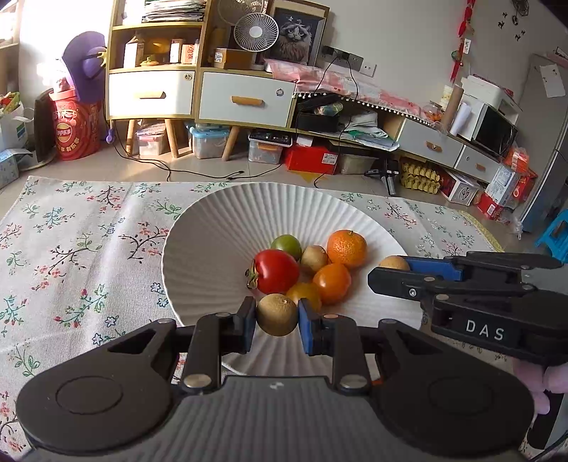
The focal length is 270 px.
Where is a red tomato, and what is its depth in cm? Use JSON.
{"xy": [277, 270], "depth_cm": 19.5}
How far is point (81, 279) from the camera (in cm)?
18.1
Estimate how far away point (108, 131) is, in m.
1.013
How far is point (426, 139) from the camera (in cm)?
109.7
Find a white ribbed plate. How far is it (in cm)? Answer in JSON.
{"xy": [220, 227], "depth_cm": 22.8}
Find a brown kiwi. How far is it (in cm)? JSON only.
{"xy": [278, 314], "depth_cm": 13.4}
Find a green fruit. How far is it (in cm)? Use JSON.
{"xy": [287, 243], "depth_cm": 22.7}
